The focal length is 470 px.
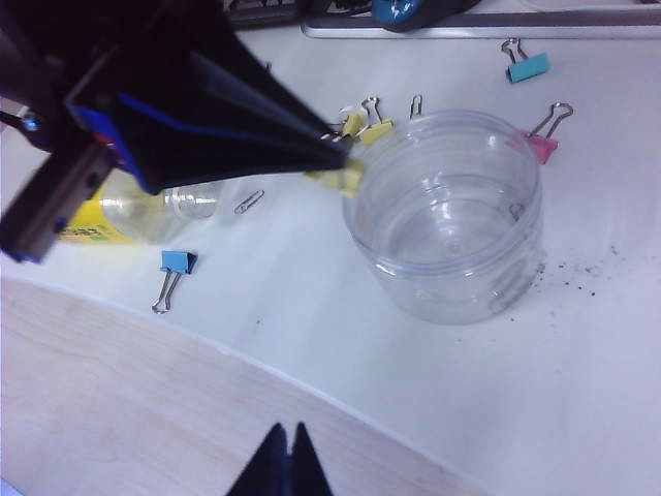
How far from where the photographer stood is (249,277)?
1.091 ft

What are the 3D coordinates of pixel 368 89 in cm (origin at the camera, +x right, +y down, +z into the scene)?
(2.6, -13.0, 38.9)

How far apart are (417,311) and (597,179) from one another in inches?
5.19

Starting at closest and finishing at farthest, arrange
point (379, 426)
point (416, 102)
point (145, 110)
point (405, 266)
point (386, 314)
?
point (145, 110), point (405, 266), point (379, 426), point (386, 314), point (416, 102)

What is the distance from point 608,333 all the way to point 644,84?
0.172 metres

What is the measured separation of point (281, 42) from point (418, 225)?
0.277m

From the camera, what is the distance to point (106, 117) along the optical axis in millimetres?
154

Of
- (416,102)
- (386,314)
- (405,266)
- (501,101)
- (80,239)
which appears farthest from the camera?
(80,239)

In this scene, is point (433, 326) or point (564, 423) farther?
point (433, 326)

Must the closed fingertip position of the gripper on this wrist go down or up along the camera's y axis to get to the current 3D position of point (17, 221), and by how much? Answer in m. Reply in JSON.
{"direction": "up", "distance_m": 0.045}

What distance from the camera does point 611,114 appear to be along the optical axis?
296 millimetres

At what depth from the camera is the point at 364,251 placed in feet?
0.773

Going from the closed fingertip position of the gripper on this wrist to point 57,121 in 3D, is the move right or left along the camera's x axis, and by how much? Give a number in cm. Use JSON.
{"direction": "left", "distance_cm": 9.3}

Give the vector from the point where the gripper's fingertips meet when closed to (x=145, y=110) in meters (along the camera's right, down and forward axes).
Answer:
(-0.056, -0.083, 0.064)

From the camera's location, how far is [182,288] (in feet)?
1.144

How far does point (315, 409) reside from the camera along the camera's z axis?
0.327 m

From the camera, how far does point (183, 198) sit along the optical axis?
344 mm

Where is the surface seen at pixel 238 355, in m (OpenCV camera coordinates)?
(-0.064, 0.071, 0.306)

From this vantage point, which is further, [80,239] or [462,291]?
[80,239]

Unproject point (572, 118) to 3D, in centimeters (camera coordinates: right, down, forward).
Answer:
(15.2, -8.3, 30.5)

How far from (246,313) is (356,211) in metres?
0.111

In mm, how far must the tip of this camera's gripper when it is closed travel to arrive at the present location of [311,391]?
185

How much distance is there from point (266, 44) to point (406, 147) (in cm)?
27.5

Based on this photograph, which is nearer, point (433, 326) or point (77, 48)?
point (77, 48)

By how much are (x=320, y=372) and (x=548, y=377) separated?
123mm

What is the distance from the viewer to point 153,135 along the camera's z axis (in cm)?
18.4

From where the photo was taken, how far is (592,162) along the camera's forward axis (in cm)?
28.4
